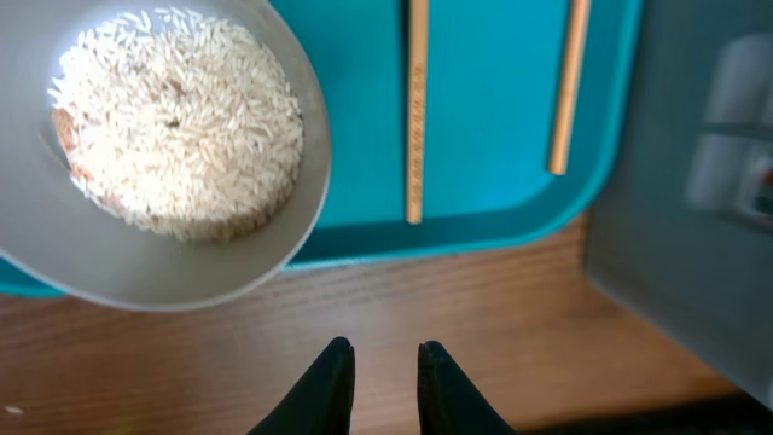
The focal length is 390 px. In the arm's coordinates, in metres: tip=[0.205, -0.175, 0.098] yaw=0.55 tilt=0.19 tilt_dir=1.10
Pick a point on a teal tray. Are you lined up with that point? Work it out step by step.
Teal tray: pixel (498, 203)
Spot straight below the gripper: (351, 214)
Error right in the picture ≈ 0.075 m
Error up in the picture ≈ 0.002 m
Picture right, in the arm's axes = (cos(yaw), sin(yaw)) = (cos(0.55), sin(0.55)) = (0.853, 0.523)
Picture up, in the arm's axes = (-sin(yaw), cos(yaw)) = (-0.523, 0.853)
Move = error right × picture right + error up × picture up = 0.075 × (0.853, 0.523) + 0.002 × (-0.523, 0.853) = (0.063, 0.041) m
Target = tip + move = (0.205, -0.175) + (0.063, 0.041) = (0.268, -0.134) m
Distance to move = √(0.063² + 0.041²) = 0.075 m
Lined up (within 0.02 m)? 0.075 ≥ 0.02, so no
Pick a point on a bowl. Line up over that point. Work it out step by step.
Bowl: pixel (118, 266)
Spot straight below the gripper: (351, 214)
Error right in the picture ≈ -0.091 m
Error up in the picture ≈ -0.005 m
Picture right, in the arm's axes = (cos(yaw), sin(yaw)) = (cos(0.55), sin(0.55)) = (0.853, 0.523)
Picture up, in the arm's axes = (-sin(yaw), cos(yaw)) = (-0.523, 0.853)
Move = error right × picture right + error up × picture up = -0.091 × (0.853, 0.523) + (-0.005) × (-0.523, 0.853) = (-0.075, -0.052) m
Target = tip + move = (0.205, -0.175) + (-0.075, -0.052) = (0.130, -0.227) m
Distance to move = √((-0.075)² + (-0.052)²) = 0.091 m
Lined up before moving (within 0.02 m)? 0.091 ≥ 0.02, so no
